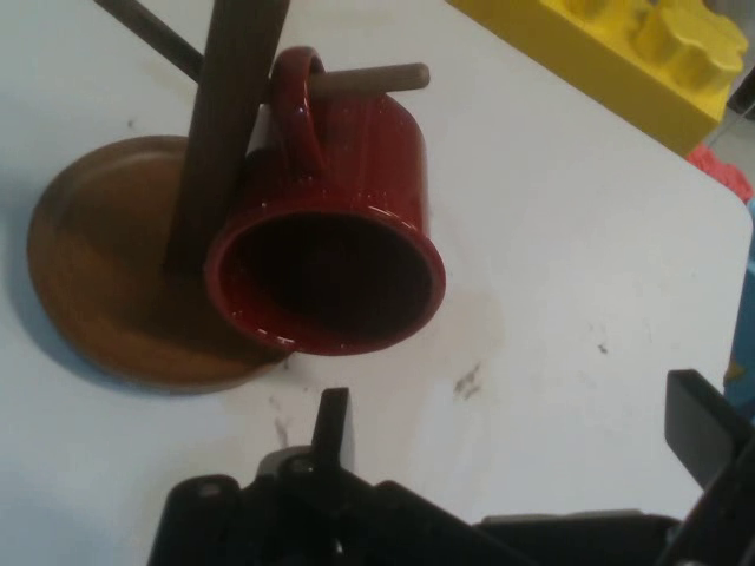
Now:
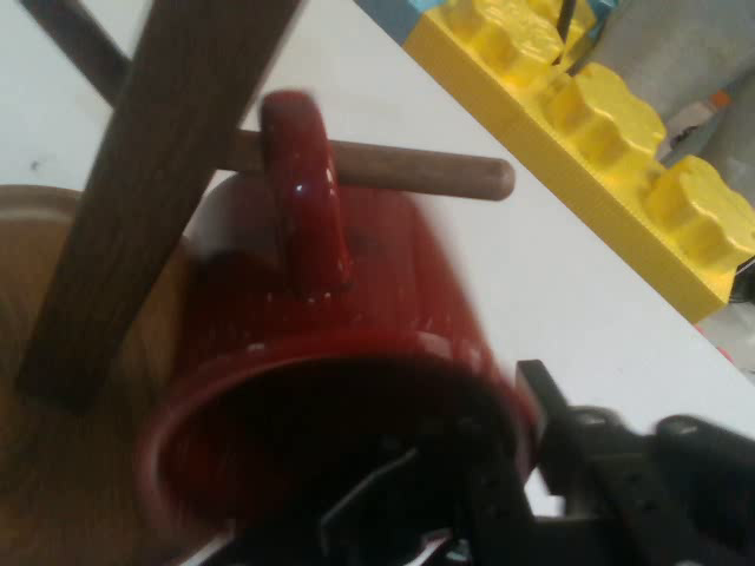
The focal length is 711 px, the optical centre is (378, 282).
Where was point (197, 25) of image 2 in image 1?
[234, 31]
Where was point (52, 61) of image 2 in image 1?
[116, 43]
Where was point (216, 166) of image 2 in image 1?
[259, 102]
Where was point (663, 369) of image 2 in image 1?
[637, 186]
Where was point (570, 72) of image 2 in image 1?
out of view
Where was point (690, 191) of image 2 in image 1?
[672, 24]
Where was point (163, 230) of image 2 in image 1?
[236, 147]
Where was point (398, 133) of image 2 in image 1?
[387, 36]
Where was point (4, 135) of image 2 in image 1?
[102, 106]
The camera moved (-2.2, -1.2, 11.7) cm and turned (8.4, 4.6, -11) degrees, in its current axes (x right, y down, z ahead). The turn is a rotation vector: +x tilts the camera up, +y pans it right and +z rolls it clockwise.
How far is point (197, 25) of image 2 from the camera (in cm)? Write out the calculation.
Match in image 1: (234, 31)
Lens distortion: small
With the camera's turn undone = (234, 31) rotated by (-8.4, -4.6, 11) degrees = (221, 112)
Disparity in y = 112 − 25 = 87 px
Pixels from centre = 112 − 282 = -170 px
Depth = (focal length × move down − pixels from centre × move ahead) ÷ disparity = (711 × (-1.2) − (-170) × 11.7) ÷ 87 = (-853.2 − (-1989)) ÷ 87 = 1135.8 ÷ 87 = 13.1 cm
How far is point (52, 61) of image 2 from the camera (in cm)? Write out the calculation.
Match in image 1: (116, 43)
Lens distortion: small
With the camera's turn undone = (116, 43) rotated by (-8.4, -4.6, 11) degrees = (103, 99)
Disparity in x = 103 − 52 = 51 px
Pixels from centre = 103 − 378 = -275 px
Depth = (focal length × move right − pixels from centre × move ahead) ÷ disparity = (711 × (-2.2) − (-275) × 11.7) ÷ 51 = (-1564.2 − (-3217.5)) ÷ 51 = 1653.3 ÷ 51 = 32.4 cm
